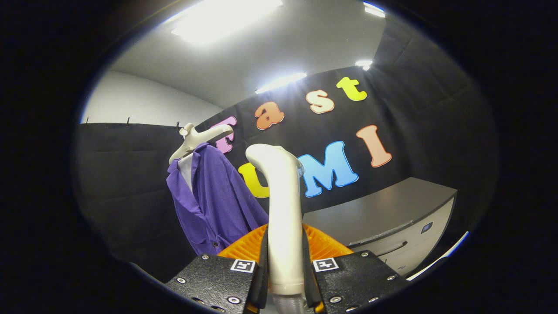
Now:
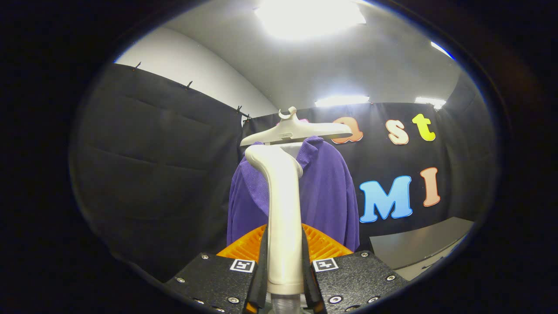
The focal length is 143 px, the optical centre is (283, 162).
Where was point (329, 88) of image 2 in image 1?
[261, 74]
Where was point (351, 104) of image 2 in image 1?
[272, 89]
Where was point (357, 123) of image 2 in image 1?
[277, 105]
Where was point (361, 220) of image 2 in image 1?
[306, 195]
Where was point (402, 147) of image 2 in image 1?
[328, 114]
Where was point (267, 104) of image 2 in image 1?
[209, 107]
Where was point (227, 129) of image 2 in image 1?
[172, 147]
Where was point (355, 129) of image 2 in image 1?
[276, 111]
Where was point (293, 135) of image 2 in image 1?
[191, 147]
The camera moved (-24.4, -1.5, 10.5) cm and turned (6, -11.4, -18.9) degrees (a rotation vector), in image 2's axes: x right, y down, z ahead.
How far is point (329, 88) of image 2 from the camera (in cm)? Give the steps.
Match in image 1: (261, 74)
Lens distortion: too large to triangulate
Estimated depth ≈ 235.3 cm
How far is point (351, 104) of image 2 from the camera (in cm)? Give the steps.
Match in image 1: (272, 89)
Lens distortion: too large to triangulate
Estimated depth ≈ 99.2 cm
